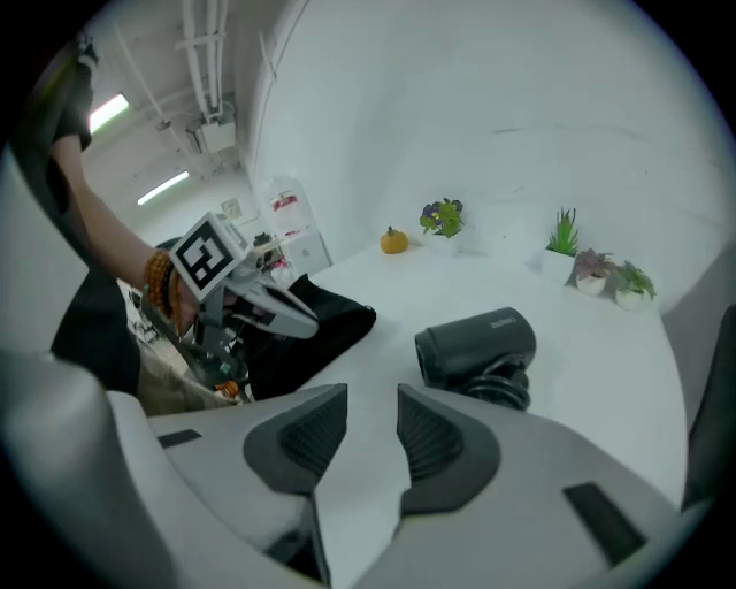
In terms of distance to the camera, between the surface at (388, 280) and the surface at (300, 198) the larger belongs to the surface at (300, 198).
In terms of distance to the camera, between the surface at (237, 166) and the surface at (527, 273) the larger belongs to the surface at (237, 166).
In terms of distance to the camera, between the surface at (334, 196) and the surface at (522, 301) the larger belongs to the surface at (334, 196).
In this image, the depth of the surface at (490, 397) is roughly 11.9cm.
The surface at (334, 196) and the surface at (388, 280) sit about 74.6cm from each other.
Measured point to point, the surface at (527, 273) and the surface at (237, 166) are 613.8cm apart.
